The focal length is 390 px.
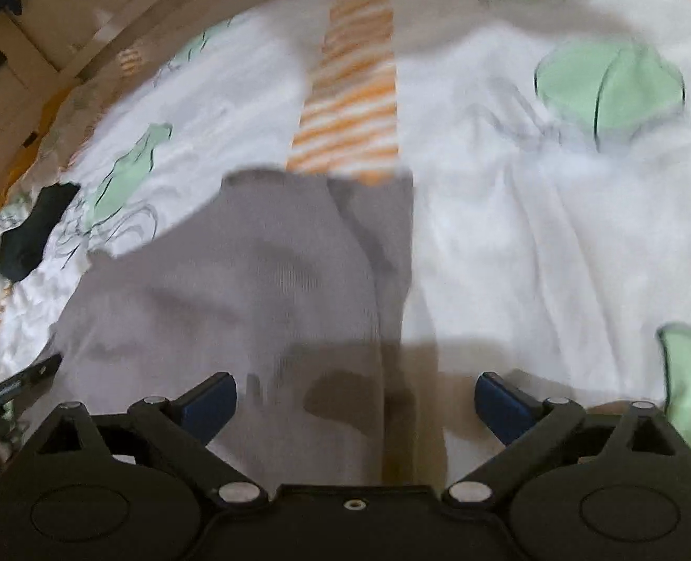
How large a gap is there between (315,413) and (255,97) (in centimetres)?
41.2

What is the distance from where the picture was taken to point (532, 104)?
21.5cm

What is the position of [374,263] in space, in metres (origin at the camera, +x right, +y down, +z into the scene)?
(0.015, -0.009, 0.203)

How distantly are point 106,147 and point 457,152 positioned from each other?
78.9cm

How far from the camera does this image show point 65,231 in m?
0.574

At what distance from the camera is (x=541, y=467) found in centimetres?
6.2

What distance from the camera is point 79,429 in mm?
67

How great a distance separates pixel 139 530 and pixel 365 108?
330mm

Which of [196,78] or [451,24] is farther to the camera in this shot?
[196,78]

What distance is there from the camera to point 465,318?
16.7cm

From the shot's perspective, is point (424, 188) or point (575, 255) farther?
point (424, 188)

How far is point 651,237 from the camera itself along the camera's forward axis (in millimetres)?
121

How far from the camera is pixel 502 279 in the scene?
0.166 meters

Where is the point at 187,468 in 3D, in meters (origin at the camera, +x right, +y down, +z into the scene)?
(-0.029, 0.034, 0.061)

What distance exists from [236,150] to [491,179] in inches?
10.98

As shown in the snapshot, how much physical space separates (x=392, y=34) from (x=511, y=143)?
0.247 meters

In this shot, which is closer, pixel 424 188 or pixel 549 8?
pixel 424 188

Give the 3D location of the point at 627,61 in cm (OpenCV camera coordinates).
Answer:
(21.1, -16.8, 20.3)

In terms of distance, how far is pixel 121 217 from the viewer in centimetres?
46.0

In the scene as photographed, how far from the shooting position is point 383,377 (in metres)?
0.169

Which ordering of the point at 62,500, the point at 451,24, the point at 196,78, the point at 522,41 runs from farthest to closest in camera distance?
the point at 196,78 > the point at 451,24 > the point at 522,41 > the point at 62,500

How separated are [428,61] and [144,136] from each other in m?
0.561

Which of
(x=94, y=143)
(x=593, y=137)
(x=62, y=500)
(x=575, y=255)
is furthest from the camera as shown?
(x=94, y=143)
